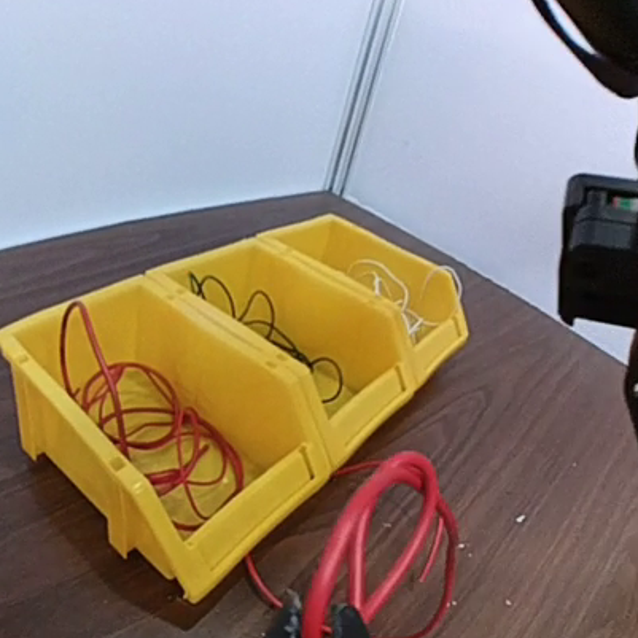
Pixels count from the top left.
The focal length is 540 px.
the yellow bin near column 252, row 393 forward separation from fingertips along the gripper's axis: 21.5 cm
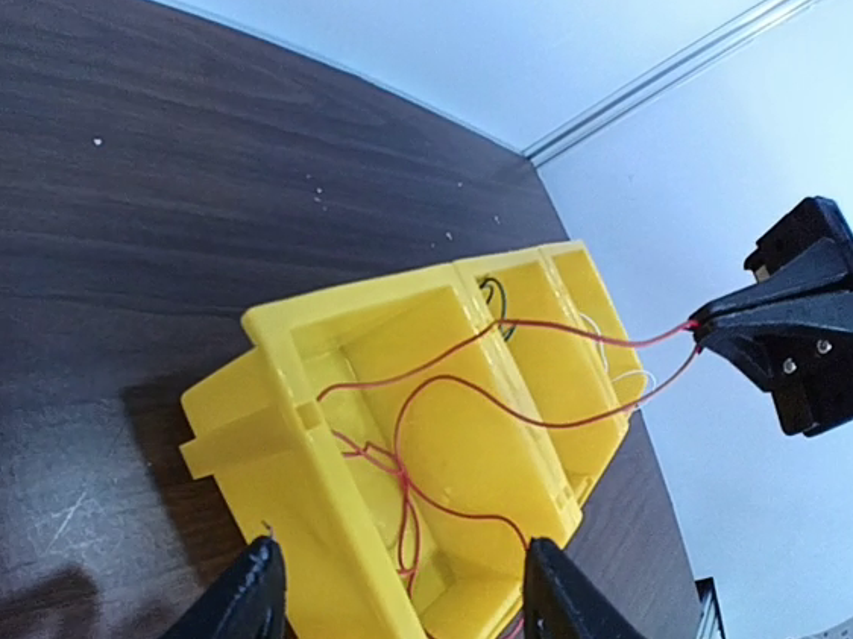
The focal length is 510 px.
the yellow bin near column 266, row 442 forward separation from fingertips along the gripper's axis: 5.4 cm
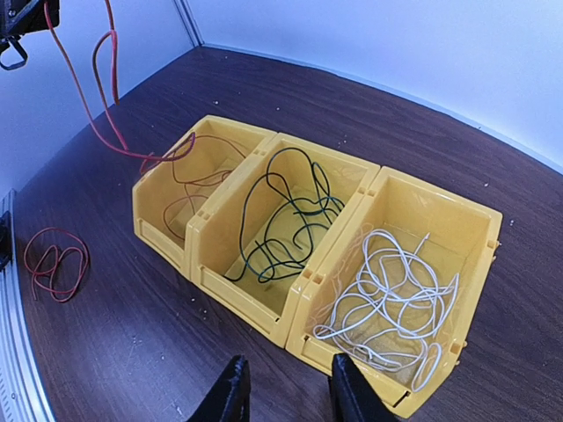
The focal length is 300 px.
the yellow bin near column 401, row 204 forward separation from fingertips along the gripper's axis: 18.8 cm
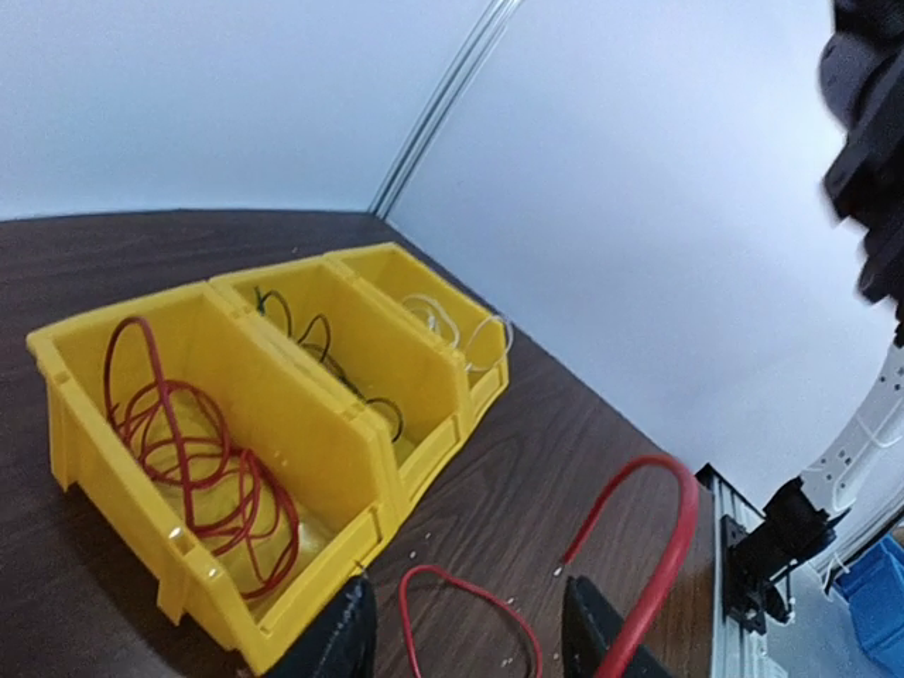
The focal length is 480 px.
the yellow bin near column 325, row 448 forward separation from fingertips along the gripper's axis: 13.6 cm
